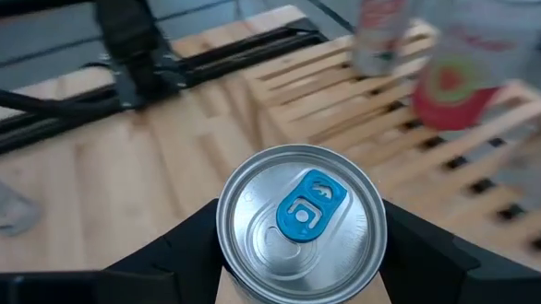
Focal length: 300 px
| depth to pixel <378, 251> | 8.3 cm |
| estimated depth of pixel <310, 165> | 9.8 cm |
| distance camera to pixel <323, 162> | 9.8 cm |
